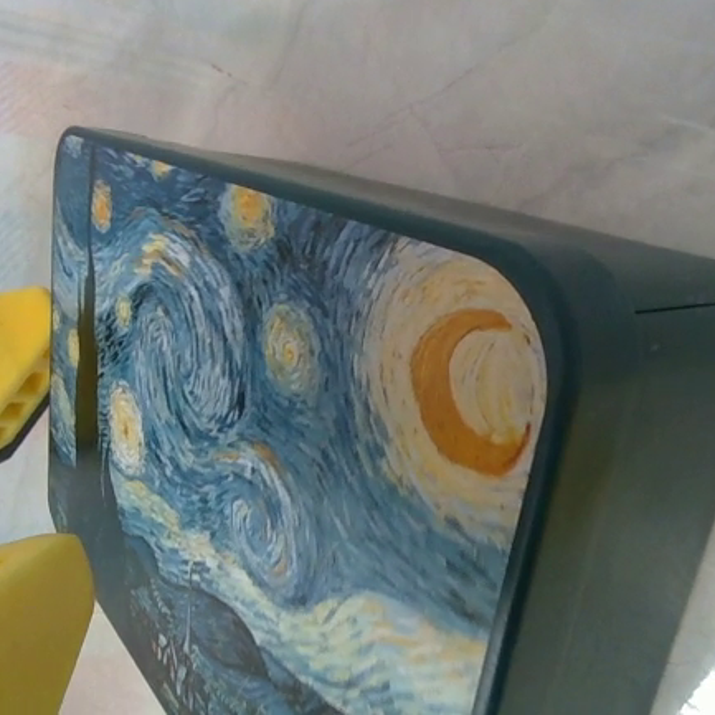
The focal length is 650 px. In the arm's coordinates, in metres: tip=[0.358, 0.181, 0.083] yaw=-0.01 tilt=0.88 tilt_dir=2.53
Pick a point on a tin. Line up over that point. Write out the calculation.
Tin: at (307, 418)
Spot straight below the gripper: (408, 565)
Gap right in the image ≈ -0.017 m
Gap up in the image ≈ 0.020 m
Image right, in the arm's axes = (cos(yaw), sin(yaw)) = (cos(-0.01), sin(-0.01)) = (1.000, -0.010)
Image up, in the arm's axes = (-sin(yaw), cos(yaw)) = (0.010, 1.000)
Move = gap right * image right + gap up * image up = -0.017 * (1.000, -0.010) + 0.020 * (0.010, 1.000) = (-0.017, 0.020) m
Target = tip + move = (0.358, 0.181) + (-0.017, 0.020) = (0.341, 0.201) m
Distance to move = sqrt((-0.017)^2 + 0.020^2) = 0.026 m
Lined up before moving (within 0.02 m)? 0.026 >= 0.02, so no
